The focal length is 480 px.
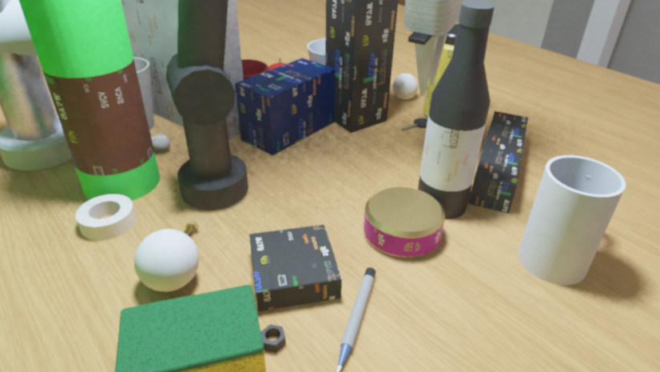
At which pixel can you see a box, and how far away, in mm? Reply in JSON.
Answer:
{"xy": [499, 163], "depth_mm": 572}

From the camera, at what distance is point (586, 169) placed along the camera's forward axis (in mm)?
459

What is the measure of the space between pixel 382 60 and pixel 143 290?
17.00 inches

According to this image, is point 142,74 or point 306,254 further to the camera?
point 142,74

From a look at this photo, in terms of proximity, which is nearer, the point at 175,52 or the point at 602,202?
the point at 602,202

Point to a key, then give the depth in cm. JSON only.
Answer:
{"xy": [417, 123], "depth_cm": 73.1}

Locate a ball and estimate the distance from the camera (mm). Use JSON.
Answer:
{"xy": [166, 260], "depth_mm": 421}

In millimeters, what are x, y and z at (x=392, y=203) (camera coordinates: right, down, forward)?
(67, 19, 512)

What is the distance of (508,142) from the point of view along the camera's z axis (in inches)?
24.15

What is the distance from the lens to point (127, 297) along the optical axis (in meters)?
0.45

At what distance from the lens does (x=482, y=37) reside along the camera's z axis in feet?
1.45

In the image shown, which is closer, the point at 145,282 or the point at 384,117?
the point at 145,282

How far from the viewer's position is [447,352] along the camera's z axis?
402 millimetres

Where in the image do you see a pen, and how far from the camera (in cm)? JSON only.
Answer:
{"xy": [355, 316], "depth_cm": 41.9}

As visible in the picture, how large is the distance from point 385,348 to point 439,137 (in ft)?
0.72

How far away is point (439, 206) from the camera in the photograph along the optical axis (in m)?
0.51

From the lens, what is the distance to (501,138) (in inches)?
24.55

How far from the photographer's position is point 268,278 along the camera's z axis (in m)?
0.43

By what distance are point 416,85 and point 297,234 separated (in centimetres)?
41.3

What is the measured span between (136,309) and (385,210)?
9.99 inches

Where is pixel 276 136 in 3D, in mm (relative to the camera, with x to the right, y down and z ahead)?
(-72, -66, 643)
